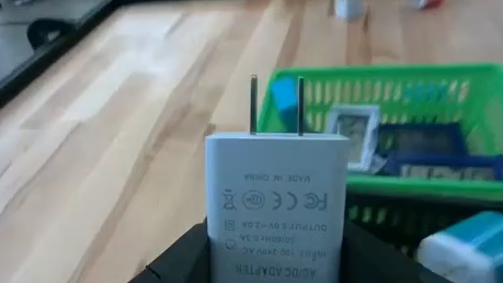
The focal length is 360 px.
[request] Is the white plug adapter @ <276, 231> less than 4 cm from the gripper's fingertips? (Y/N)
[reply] Y
